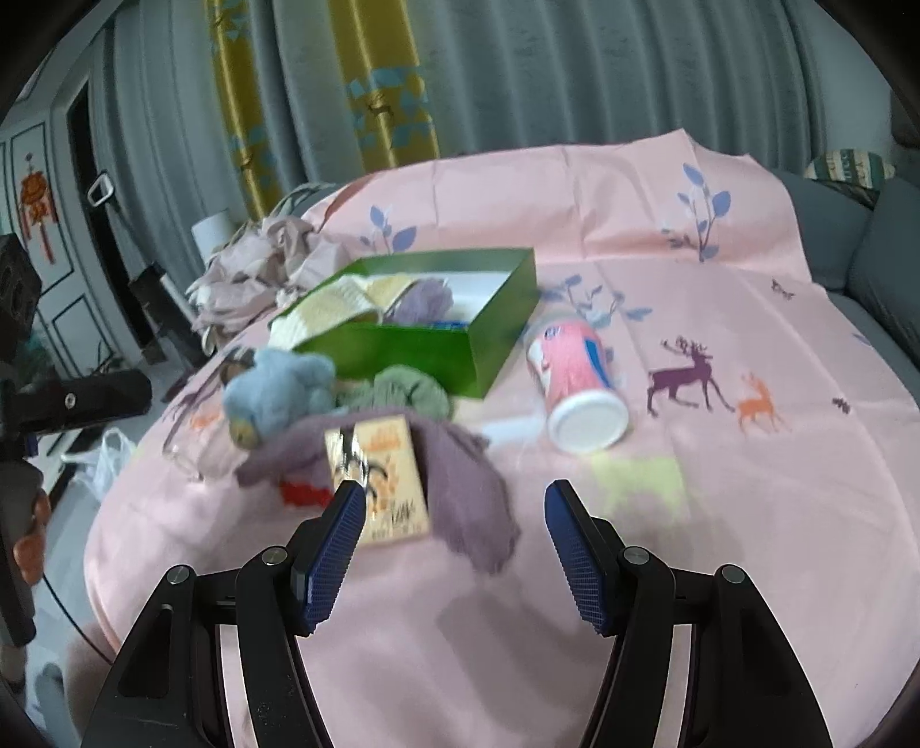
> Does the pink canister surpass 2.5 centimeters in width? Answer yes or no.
Yes.
